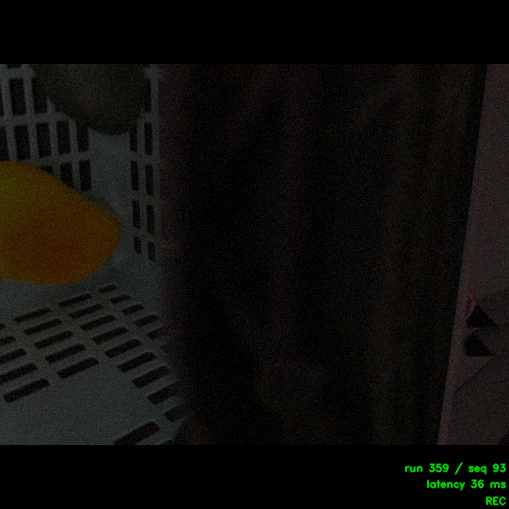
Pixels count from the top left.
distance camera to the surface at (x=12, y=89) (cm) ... 28.1
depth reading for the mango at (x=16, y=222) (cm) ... 25.7
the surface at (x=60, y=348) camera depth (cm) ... 29.7
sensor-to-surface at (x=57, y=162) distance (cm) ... 30.8
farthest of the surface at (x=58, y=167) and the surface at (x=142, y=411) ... surface at (x=58, y=167)
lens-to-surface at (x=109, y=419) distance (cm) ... 25.8
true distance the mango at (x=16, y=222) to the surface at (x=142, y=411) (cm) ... 11.6
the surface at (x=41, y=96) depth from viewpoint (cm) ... 29.0
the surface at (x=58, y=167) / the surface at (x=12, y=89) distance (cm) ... 5.2
